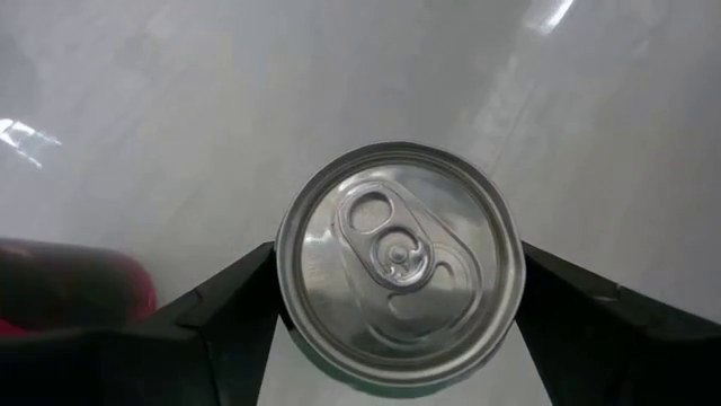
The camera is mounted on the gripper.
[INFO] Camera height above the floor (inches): 8.2
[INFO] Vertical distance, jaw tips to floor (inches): 3.9
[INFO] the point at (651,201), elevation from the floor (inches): 0.0
